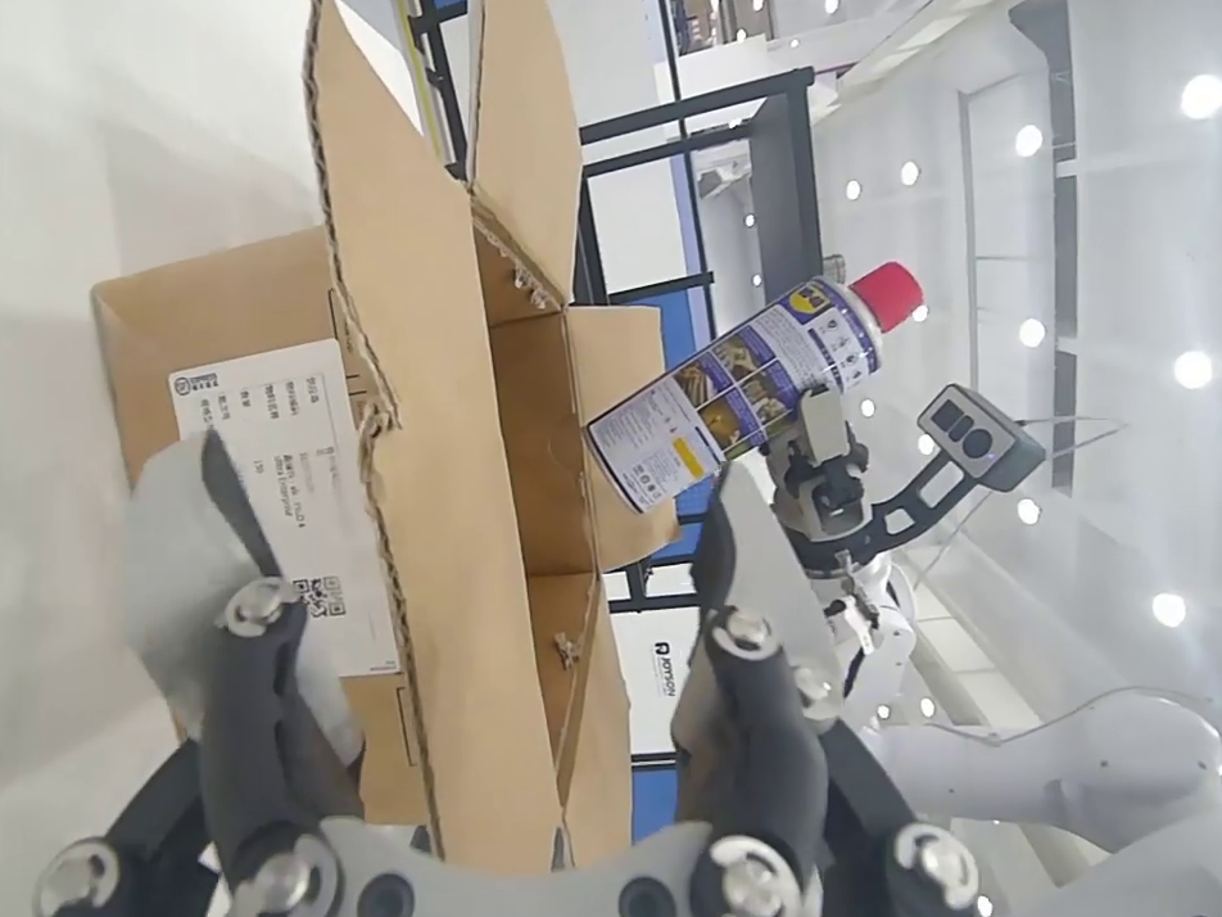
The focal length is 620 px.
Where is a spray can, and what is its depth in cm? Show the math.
Pixel: (737, 392)
Opposite edges: (609, 475), (914, 279)
Size in pixels = √((914 - 609)² + (475 - 279)²) = 363 px
Actual size ≈ 19.7 cm
Depth = focal length · actual size / size in pixels = 620 · 19.7 / 363 = 33.6 cm
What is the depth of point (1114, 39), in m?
3.381
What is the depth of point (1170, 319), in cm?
350.2
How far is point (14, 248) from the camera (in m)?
0.208
